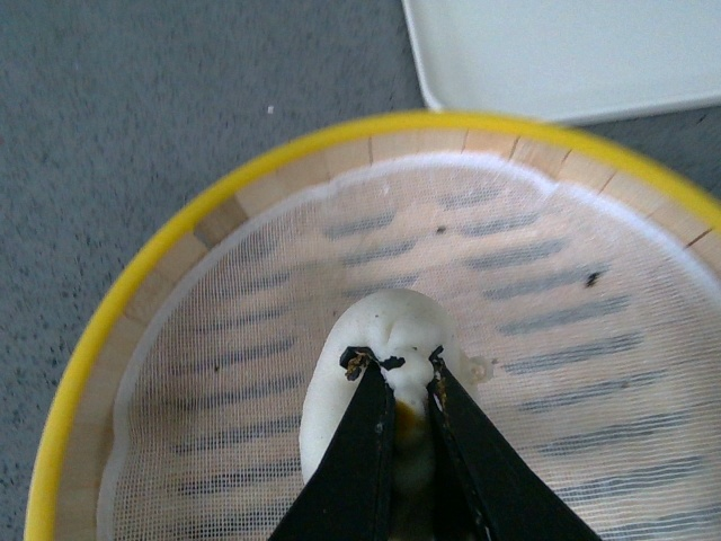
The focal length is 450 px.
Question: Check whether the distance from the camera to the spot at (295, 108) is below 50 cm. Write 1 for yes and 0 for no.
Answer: 1

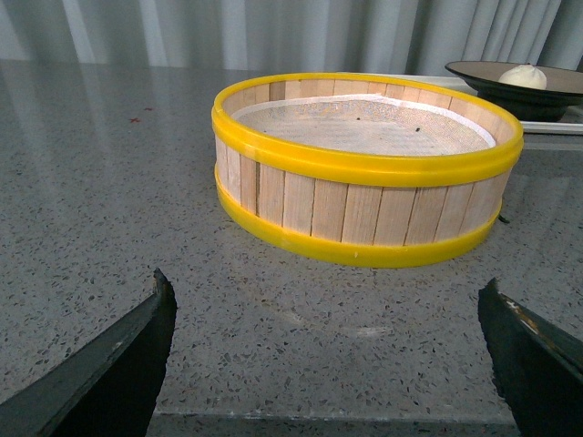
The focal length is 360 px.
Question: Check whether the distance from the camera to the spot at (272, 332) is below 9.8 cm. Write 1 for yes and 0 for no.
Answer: 0

